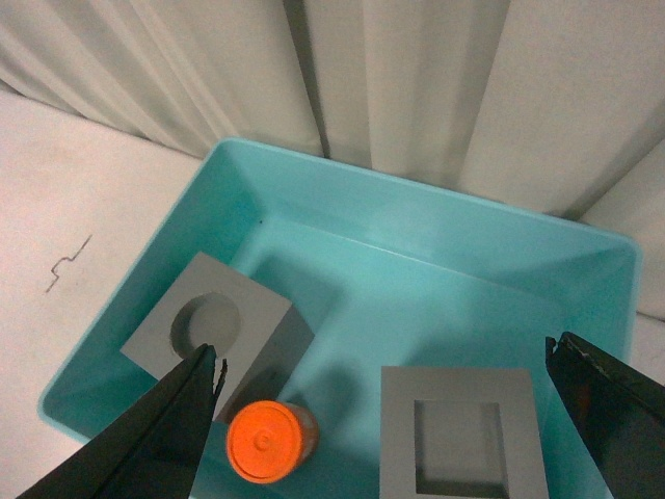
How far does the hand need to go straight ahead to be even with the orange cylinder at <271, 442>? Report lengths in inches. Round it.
3 in
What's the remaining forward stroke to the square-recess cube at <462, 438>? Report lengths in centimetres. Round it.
8 cm
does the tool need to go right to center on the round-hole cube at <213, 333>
no
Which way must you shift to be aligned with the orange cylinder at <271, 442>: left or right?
left
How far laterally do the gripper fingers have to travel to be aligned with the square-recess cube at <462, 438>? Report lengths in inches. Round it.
3 in right
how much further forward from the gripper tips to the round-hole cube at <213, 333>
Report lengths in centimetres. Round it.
15 cm
